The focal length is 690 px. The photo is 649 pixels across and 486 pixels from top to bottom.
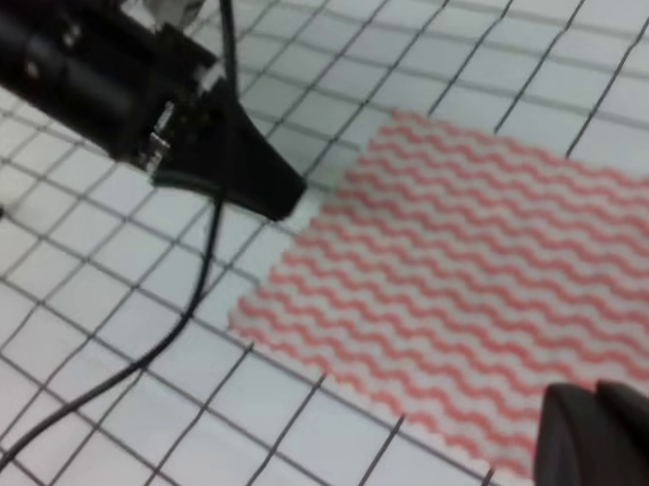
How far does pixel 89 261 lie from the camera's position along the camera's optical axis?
453mm

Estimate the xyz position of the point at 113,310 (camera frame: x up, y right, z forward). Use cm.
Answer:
(-4.2, -13.0, 42.2)

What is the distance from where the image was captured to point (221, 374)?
1.233ft

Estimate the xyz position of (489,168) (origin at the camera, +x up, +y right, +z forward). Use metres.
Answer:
(0.045, 0.099, 0.421)

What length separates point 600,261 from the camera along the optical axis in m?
0.36

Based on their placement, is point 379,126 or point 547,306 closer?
point 547,306

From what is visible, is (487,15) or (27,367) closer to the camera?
(27,367)

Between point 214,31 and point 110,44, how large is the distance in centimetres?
30.8

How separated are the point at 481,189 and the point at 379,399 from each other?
0.14 m

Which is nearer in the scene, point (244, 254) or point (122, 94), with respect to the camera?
point (122, 94)

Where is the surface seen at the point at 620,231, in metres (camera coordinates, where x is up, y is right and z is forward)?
(0.006, 0.157, 0.374)

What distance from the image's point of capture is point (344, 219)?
422 mm

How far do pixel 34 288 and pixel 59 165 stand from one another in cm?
11.7

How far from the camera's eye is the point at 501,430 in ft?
1.06

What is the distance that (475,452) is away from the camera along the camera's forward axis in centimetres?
31.9

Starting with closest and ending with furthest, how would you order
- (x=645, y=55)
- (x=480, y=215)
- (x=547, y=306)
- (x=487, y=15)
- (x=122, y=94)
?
(x=122, y=94) → (x=547, y=306) → (x=480, y=215) → (x=645, y=55) → (x=487, y=15)

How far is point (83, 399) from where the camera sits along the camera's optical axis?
382mm

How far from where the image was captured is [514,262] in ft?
1.24

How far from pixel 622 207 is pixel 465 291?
0.10 m

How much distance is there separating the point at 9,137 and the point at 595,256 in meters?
0.45

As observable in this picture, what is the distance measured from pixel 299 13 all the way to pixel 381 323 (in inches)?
12.23

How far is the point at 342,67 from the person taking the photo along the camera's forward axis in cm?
51.5

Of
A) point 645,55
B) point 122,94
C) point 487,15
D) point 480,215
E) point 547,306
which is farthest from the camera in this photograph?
point 487,15
